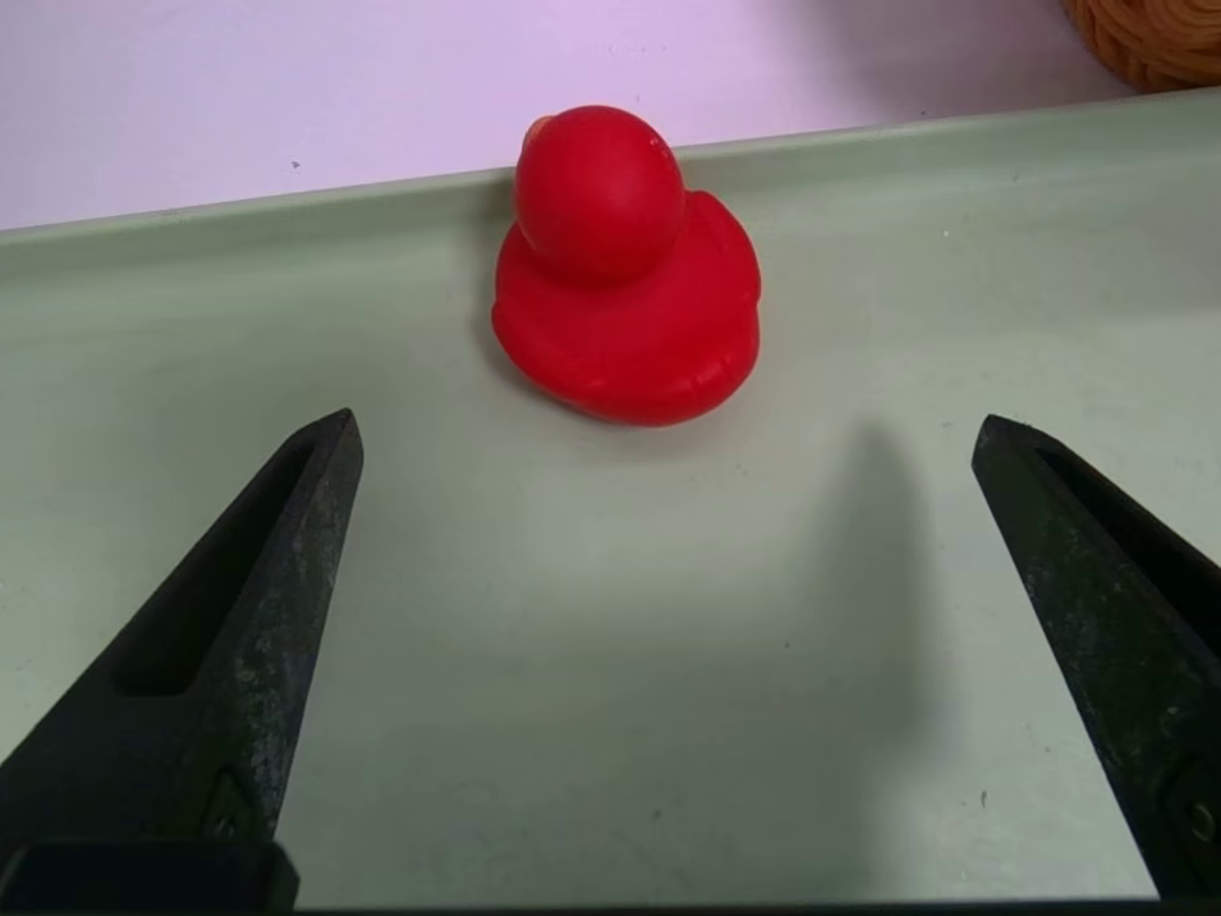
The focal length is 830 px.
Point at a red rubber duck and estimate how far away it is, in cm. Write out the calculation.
Pixel: (622, 280)
Edges: (604, 418), (661, 140)
Apparent size = √((661 - 604)² + (418 - 140)²) = 284 px
True size ≈ 4.5 cm
Distance from the camera = focal length · true size / apparent size = 830 · 4.5 / 284 = 13.2 cm
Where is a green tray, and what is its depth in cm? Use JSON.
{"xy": [46, 408], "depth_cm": 15.9}
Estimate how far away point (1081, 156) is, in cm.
16.9
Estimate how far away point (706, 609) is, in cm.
14.4
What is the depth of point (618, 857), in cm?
13.2
